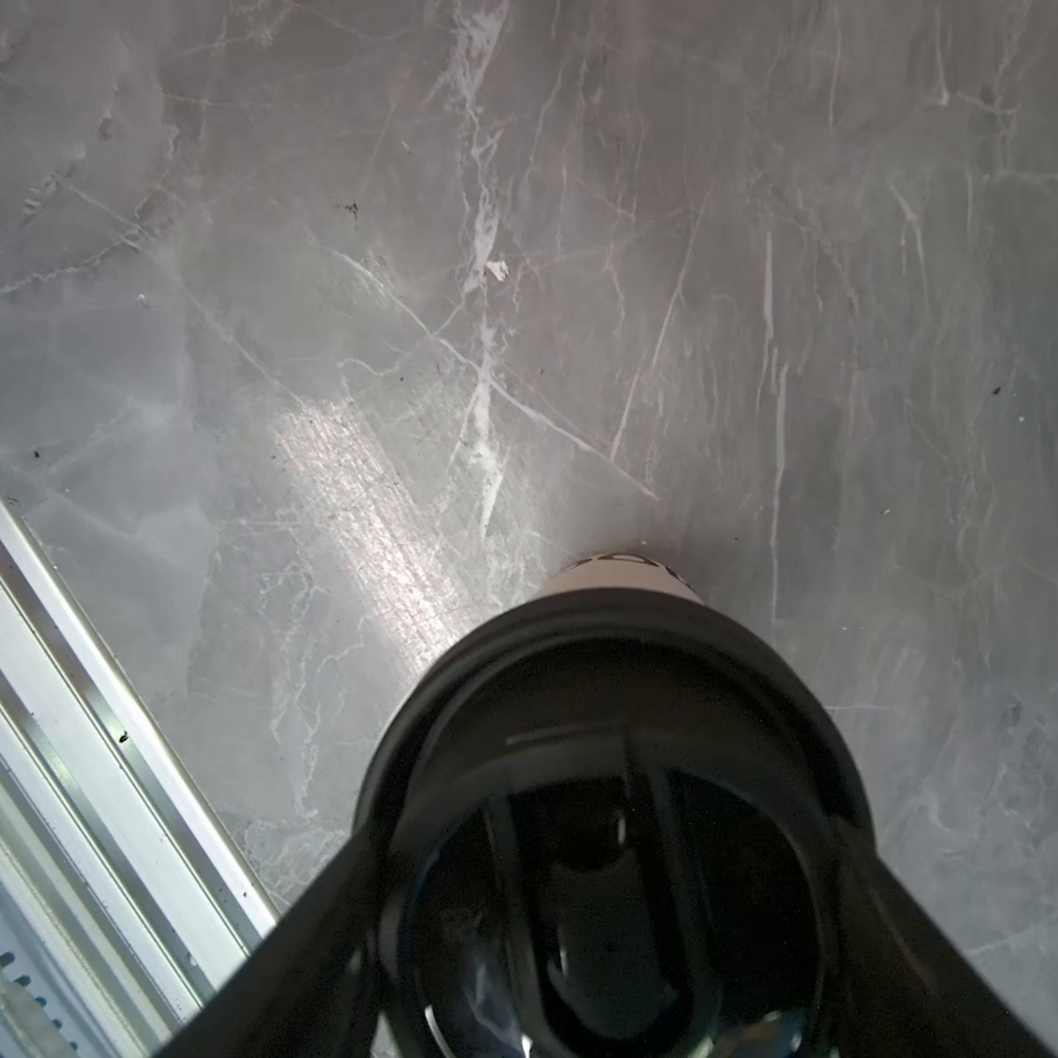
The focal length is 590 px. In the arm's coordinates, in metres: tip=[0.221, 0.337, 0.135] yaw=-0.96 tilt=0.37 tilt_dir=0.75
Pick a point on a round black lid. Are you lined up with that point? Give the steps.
Round black lid: at (605, 668)
Where the gripper would land: (600, 850)
Error right in the picture: about 0.001 m
Error up in the picture: about 0.028 m
Picture right, in the arm's axes = (cos(yaw), sin(yaw)) = (cos(-0.96), sin(-0.96)) = (0.574, -0.819)
Picture up, in the arm's axes = (-sin(yaw), cos(yaw)) = (0.819, 0.574)
Move = error right * picture right + error up * picture up = 0.001 * (0.574, -0.819) + 0.028 * (0.819, 0.574) = (0.024, 0.015) m
Target = tip + move = (0.221, 0.337) + (0.024, 0.015) = (0.245, 0.352) m
Length of the move = sqrt(0.024^2 + 0.015^2) = 0.028 m
Lined up (within 0.02 m)? 0.028 >= 0.02, so no
